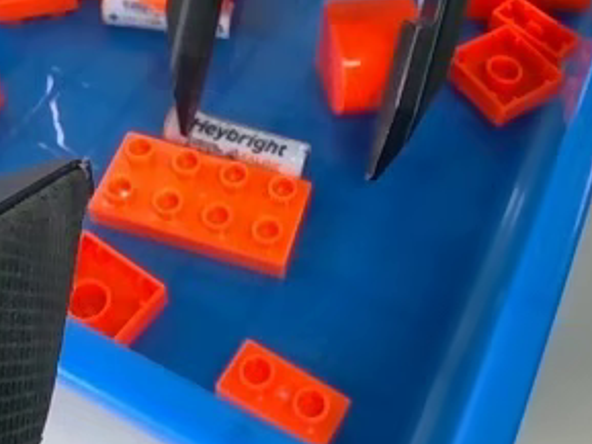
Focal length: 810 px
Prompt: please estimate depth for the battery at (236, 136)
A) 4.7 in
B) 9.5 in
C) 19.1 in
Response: B

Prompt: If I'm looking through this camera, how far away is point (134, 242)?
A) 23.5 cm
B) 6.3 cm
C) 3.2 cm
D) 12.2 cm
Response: A

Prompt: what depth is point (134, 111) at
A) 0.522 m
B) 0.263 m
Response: B

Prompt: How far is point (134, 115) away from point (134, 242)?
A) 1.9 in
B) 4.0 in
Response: A

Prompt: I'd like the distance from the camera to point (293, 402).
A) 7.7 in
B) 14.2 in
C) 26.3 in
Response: A

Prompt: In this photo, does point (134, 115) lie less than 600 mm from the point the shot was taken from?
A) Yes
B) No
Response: A

